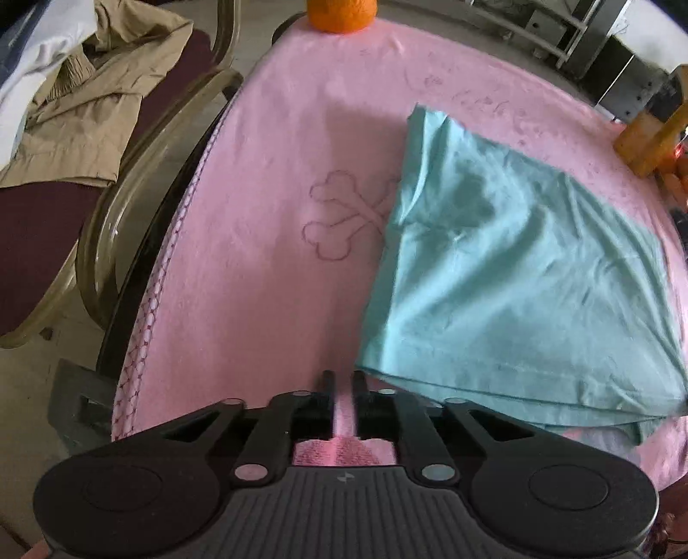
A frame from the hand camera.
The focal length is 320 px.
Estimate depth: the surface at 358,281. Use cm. approx. 18.8cm
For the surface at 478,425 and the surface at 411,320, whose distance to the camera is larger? the surface at 411,320
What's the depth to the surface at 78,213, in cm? approx. 14.7cm
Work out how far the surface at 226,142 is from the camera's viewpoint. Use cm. approx. 21.5cm
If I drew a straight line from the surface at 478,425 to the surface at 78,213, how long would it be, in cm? approx. 24.0cm
